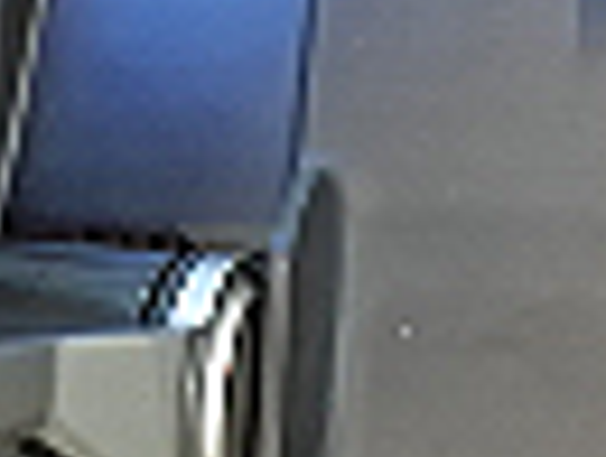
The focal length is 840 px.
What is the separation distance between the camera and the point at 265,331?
388mm

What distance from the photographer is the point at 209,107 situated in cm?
46.5

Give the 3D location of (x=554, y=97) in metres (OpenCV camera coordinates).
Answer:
(0.117, -0.061, 0.415)

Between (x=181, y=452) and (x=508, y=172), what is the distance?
0.662ft

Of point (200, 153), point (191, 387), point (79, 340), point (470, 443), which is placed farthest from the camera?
point (200, 153)

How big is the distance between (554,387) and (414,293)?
0.245 ft

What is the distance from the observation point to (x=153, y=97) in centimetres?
48.4

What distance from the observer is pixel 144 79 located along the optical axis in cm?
49.2

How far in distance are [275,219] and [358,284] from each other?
5.2cm

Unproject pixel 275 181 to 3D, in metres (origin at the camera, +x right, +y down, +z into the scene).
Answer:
(-0.015, -0.024, 0.435)

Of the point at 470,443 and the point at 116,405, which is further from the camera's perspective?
the point at 470,443

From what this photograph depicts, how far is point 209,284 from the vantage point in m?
0.359

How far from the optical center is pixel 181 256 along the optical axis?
0.373 meters

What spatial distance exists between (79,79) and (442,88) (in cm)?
22.3

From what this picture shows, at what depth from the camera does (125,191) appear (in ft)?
1.551

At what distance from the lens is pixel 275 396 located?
386mm

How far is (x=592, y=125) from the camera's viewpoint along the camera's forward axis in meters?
0.410

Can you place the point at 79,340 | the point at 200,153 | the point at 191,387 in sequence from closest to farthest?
the point at 79,340, the point at 191,387, the point at 200,153

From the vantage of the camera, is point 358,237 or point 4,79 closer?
point 358,237

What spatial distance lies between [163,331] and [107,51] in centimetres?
24.2

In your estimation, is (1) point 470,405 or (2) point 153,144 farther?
(2) point 153,144

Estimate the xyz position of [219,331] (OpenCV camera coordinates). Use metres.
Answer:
(-0.036, 0.043, 0.350)

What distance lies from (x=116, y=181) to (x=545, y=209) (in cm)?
23.1
